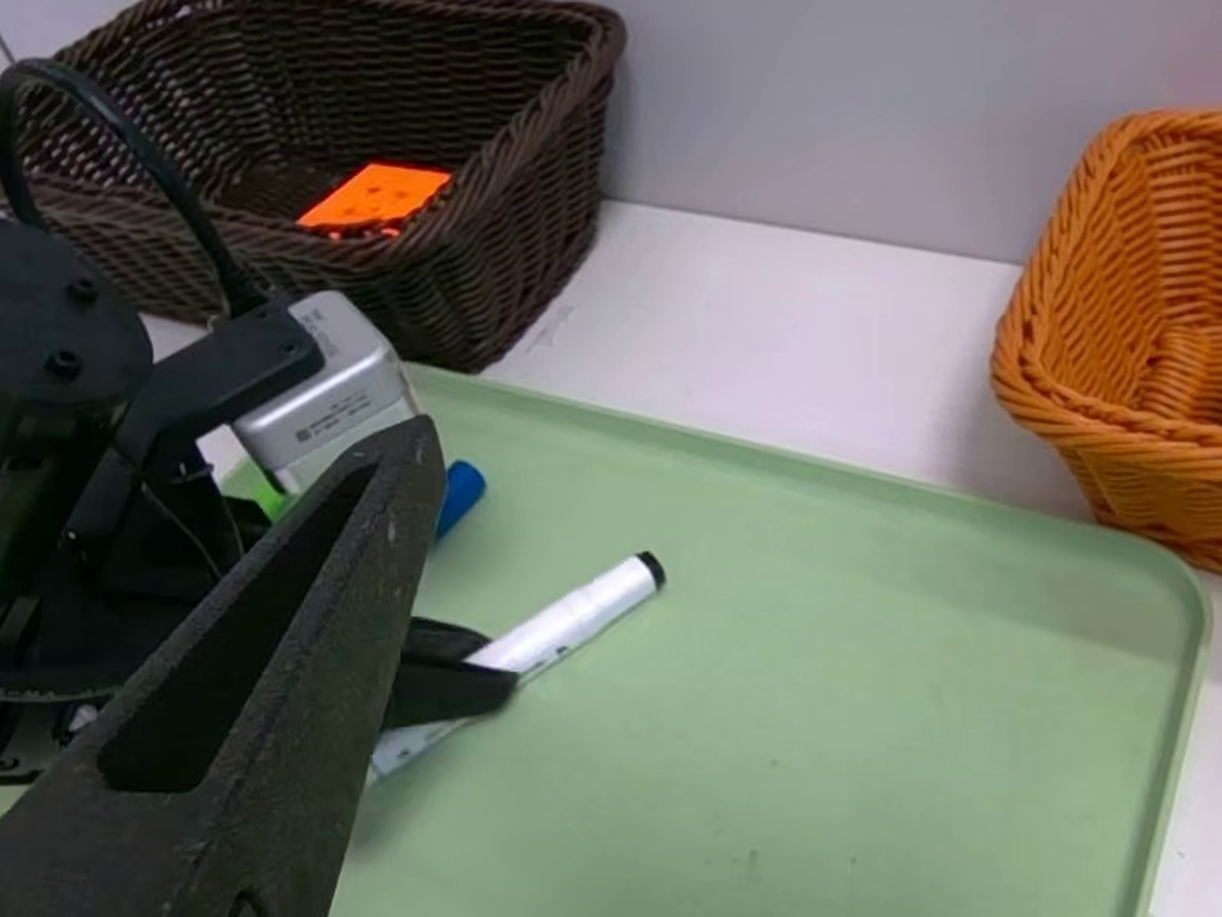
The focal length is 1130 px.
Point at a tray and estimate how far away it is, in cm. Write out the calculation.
Position in the image: (763, 874)
Endpoints: (456, 737), (1157, 855)
Span in the image = √((1157 − 456)² + (855 − 737)²) = 711 px
True span ≈ 22.3 cm
Depth = focal length × true span ÷ span in the image = 1130 × 22.3 ÷ 711 = 35.4 cm
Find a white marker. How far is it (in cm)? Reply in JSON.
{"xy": [587, 610], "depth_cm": 39.3}
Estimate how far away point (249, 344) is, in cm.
27.8
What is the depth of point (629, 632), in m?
0.396
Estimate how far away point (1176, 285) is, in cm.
46.1
